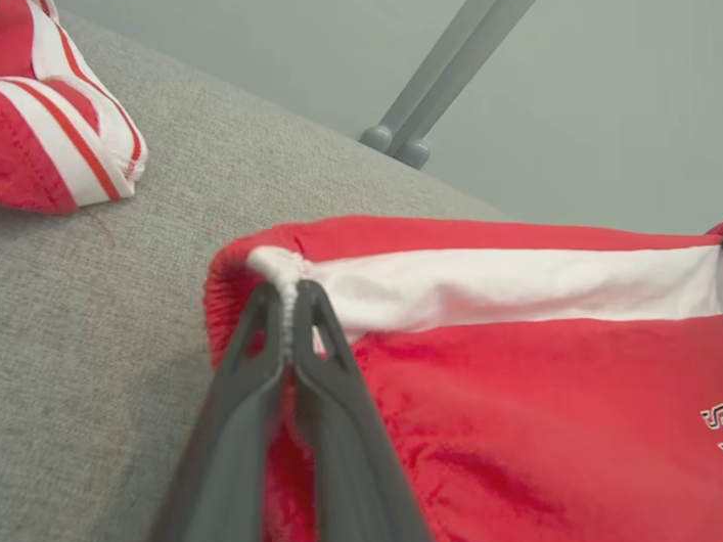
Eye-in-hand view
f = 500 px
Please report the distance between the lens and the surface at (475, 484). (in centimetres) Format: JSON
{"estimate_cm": 14.9}
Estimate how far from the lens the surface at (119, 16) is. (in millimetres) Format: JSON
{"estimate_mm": 454}
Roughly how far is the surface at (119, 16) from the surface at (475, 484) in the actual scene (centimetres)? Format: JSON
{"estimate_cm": 51.4}
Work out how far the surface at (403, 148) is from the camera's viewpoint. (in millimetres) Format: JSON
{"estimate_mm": 641}
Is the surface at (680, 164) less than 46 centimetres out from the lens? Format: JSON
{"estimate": false}
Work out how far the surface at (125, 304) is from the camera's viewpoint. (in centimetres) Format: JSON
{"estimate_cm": 13.5}
